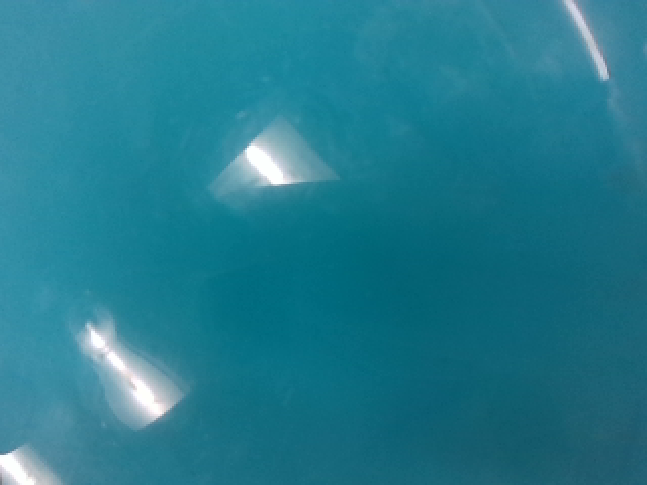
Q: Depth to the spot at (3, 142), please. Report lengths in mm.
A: 90
